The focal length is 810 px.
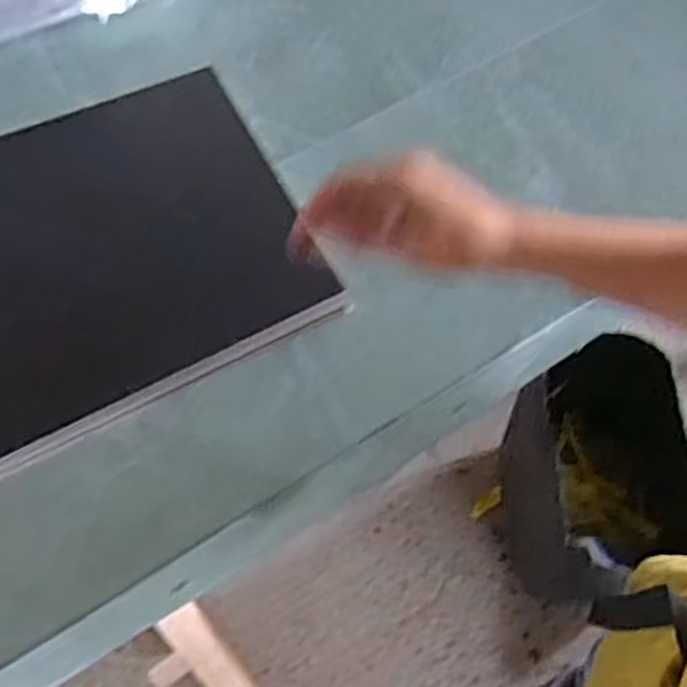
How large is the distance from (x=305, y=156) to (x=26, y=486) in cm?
30.4

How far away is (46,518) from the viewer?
1.729 feet

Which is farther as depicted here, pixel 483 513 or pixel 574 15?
pixel 483 513

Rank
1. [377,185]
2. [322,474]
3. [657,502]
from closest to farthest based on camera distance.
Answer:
1. [377,185]
2. [322,474]
3. [657,502]

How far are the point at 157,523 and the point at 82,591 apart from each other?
54 mm

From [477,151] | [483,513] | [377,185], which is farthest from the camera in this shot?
[483,513]

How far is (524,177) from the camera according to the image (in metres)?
0.622

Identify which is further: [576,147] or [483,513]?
[483,513]

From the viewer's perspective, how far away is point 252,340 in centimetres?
55.5

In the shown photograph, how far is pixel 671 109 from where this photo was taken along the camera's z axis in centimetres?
65.5

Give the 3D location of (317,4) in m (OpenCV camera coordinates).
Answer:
(-0.024, -0.311, 0.723)

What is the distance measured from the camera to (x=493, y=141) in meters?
0.632

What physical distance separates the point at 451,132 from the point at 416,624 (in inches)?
35.99

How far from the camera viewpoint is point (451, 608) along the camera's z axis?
1337 mm

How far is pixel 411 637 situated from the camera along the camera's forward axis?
1314 mm

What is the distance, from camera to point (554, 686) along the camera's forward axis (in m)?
1.273

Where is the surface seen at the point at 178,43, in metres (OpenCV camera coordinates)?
(-0.143, -0.260, 0.695)

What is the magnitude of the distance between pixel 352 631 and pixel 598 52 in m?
0.962

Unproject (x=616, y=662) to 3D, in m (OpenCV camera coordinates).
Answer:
(0.176, 0.204, 0.532)

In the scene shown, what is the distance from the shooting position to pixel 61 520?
0.527 m

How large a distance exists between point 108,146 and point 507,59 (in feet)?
1.112
